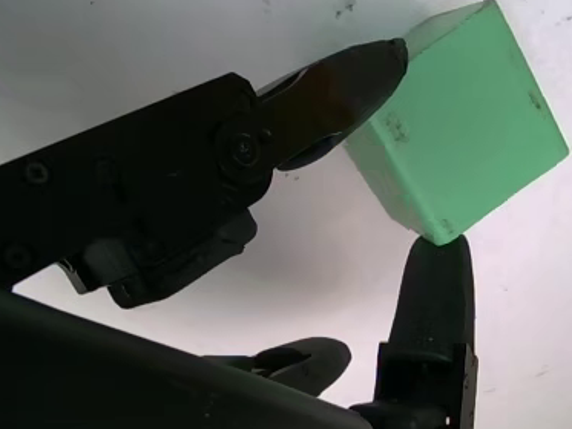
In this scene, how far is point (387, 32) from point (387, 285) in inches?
5.43

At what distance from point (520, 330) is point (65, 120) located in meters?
0.324

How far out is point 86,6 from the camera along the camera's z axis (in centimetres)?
17.0

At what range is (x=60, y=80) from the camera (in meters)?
0.180

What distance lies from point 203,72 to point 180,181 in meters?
0.111

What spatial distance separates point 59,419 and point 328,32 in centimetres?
16.6

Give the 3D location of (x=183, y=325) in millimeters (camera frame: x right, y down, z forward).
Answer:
(-46, 50, 269)

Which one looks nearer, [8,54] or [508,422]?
[8,54]

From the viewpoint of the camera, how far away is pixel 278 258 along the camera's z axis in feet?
0.861

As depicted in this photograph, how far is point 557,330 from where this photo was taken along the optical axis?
16.38 inches

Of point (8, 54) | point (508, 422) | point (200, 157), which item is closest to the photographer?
point (200, 157)

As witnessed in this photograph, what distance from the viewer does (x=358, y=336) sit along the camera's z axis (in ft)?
1.059

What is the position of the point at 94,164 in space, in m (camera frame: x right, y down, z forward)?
(-0.025, -0.006, 0.082)

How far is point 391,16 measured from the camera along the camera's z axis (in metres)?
0.203

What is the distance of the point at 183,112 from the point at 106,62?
0.102 metres

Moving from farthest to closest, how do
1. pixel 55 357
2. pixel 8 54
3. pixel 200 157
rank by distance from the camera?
pixel 8 54 → pixel 200 157 → pixel 55 357

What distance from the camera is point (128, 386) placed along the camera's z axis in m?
0.062

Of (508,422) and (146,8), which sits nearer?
(146,8)

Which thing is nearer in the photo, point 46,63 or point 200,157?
point 200,157

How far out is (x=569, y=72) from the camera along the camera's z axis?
0.250m

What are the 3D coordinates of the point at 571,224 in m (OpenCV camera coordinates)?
(0.160, 0.005, 0.328)

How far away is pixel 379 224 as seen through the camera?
10.66 inches
